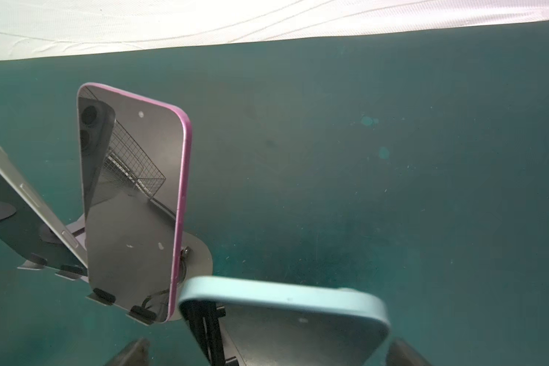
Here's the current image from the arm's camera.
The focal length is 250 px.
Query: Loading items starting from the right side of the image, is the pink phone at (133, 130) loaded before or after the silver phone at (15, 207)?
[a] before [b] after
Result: a
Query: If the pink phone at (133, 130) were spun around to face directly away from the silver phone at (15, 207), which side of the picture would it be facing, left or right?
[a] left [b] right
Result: b
